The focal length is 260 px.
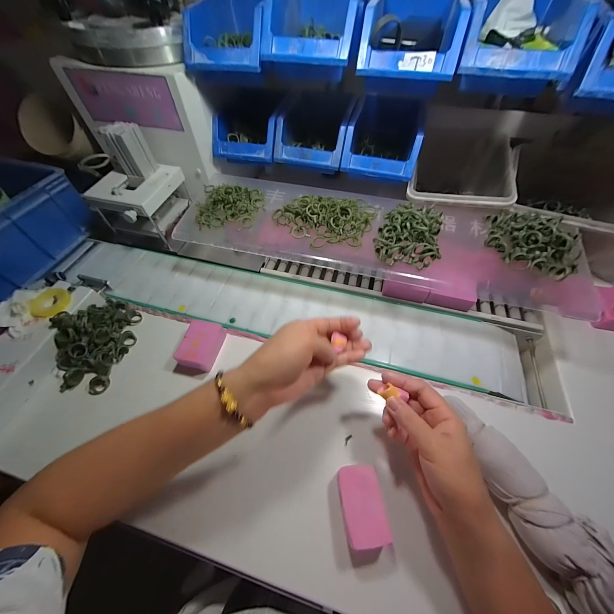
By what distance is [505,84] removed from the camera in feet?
1.43

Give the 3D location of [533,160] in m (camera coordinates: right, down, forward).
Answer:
(0.455, -0.294, 0.518)

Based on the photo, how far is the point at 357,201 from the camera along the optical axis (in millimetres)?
434

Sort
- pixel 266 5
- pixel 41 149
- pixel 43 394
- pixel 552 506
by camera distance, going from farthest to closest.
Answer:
pixel 41 149 > pixel 43 394 > pixel 266 5 > pixel 552 506

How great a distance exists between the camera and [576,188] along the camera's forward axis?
46.8 centimetres

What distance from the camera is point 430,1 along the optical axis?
37.6 cm

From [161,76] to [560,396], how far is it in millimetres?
769

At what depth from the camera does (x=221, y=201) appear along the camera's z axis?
0.42 m

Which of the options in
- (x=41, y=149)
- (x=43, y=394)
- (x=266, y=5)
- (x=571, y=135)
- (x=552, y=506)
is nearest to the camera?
(x=552, y=506)

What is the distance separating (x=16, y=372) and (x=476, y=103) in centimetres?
84.4

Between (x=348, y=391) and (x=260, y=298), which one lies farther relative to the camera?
(x=260, y=298)

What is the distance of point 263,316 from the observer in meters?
0.43

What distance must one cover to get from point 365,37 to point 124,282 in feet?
1.73

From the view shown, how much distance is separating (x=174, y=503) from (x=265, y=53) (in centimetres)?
57.1

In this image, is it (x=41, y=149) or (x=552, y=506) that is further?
(x=41, y=149)

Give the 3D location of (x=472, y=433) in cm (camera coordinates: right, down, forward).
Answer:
(19.3, 14.7, 30.1)

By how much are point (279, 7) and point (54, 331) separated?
55.6 centimetres

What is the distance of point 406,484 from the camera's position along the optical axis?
30.7cm

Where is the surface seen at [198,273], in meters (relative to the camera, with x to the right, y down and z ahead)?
(-0.204, -0.063, 0.483)

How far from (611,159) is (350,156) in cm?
42.3

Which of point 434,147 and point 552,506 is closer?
point 552,506

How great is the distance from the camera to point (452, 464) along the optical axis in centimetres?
22.8

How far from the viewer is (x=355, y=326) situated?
0.991 ft
